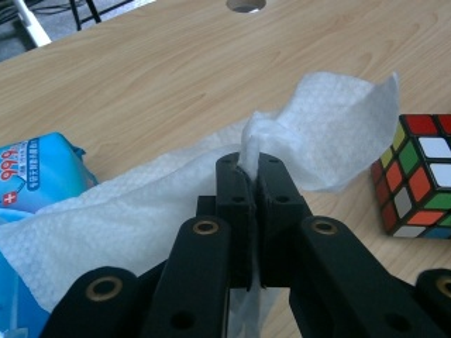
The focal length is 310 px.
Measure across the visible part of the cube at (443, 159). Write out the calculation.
Real size ≈ 7.6 cm
Opposite edges: (443, 114), (443, 238)
Apparent size = 238 − 114 = 124 px
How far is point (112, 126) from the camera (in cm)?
26.9
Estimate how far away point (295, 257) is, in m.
0.075
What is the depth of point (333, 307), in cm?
5.5
